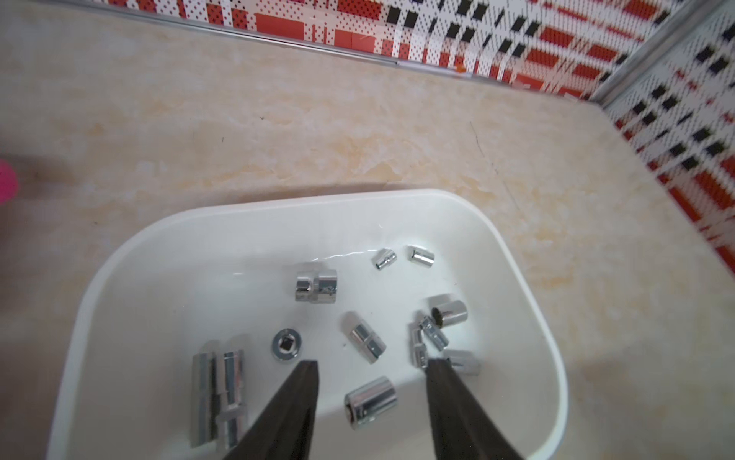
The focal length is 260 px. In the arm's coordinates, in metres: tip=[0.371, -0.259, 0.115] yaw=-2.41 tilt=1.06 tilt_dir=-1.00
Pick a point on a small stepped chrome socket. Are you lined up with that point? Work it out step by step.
Small stepped chrome socket: pixel (432, 332)
Going straight down, the gripper lands at: (330, 386)
Offset right in the picture ≈ 0.079 m
Offset up in the picture ≈ 0.035 m
Picture right, in the arm's axes = (cos(yaw), sin(yaw)) = (cos(-2.41), sin(-2.41)) = (-0.744, -0.668)
Picture up, in the arm's axes = (-sin(yaw), cos(yaw)) = (0.668, -0.744)
Move = offset right × picture right + offset up × picture up = 0.079 × (-0.744, -0.668) + 0.035 × (0.668, -0.744) = (-0.035, -0.079) m
Goal = tip + move = (0.371, -0.259) + (-0.035, -0.079) = (0.336, -0.338) m
Length of the move = √((-0.035)² + (-0.079)²) = 0.086 m
Lined up (within 0.02 m)? 0.086 ≥ 0.02, so no
